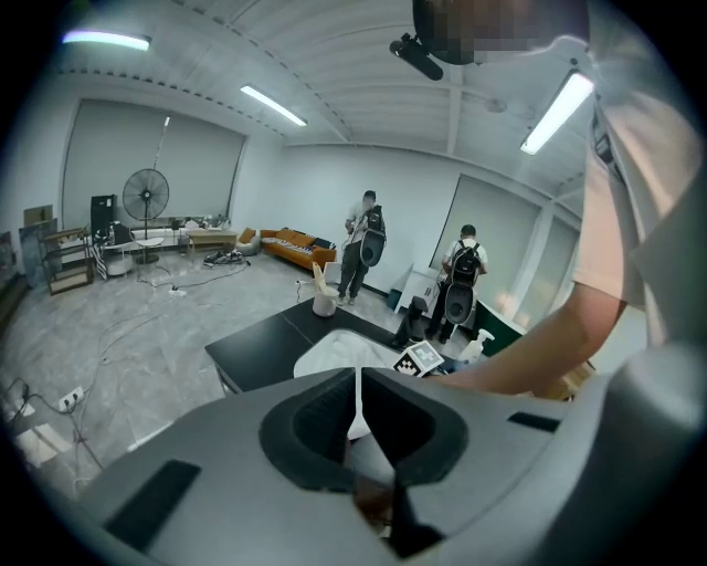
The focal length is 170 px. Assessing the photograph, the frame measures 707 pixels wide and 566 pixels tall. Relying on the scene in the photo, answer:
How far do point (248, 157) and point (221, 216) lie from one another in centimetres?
145.9

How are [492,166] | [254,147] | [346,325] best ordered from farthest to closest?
[254,147]
[492,166]
[346,325]

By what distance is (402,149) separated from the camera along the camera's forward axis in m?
2.492

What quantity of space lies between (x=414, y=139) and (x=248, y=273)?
141.76 inches

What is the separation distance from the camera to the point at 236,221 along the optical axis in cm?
325.4

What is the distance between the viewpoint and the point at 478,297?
2598 millimetres

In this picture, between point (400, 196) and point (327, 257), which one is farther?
point (327, 257)

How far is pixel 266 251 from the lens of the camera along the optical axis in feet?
11.957

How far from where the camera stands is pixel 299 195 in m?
3.473

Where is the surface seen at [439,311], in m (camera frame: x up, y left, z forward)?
(-0.377, -1.153, 2.143)

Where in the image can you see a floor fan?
(147, 198)

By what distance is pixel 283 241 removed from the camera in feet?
11.266

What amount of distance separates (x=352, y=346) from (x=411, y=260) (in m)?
2.657

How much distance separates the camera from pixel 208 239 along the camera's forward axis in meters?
2.275

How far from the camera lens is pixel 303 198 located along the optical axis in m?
3.458

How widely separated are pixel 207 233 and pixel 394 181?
346.9 cm

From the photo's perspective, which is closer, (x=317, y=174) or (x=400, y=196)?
(x=400, y=196)

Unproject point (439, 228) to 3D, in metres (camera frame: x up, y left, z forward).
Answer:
(0.957, -1.437, 2.613)
